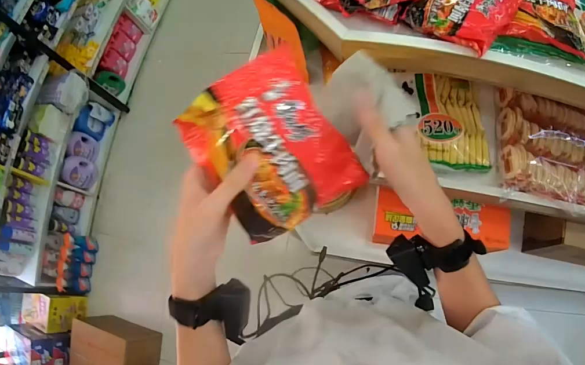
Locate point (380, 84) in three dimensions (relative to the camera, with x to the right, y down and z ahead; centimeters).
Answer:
(9.0, -10.3, 35.2)

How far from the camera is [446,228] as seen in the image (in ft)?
1.144

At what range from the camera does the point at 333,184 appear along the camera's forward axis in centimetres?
38.5

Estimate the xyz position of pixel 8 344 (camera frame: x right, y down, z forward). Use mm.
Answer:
(-1527, 797, 1291)

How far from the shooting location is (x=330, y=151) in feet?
1.227

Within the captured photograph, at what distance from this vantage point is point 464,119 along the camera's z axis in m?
0.729

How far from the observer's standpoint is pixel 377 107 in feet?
1.121

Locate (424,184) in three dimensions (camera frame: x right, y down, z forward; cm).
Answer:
(13.1, 0.1, 34.0)

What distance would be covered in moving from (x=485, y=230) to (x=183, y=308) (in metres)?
0.796

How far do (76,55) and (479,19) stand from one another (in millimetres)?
1928

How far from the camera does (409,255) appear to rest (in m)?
0.379

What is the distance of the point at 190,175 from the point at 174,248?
0.272 ft

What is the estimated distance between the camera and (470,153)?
2.294 feet

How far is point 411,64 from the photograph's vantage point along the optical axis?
76.9cm

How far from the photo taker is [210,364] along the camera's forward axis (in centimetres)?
37.7
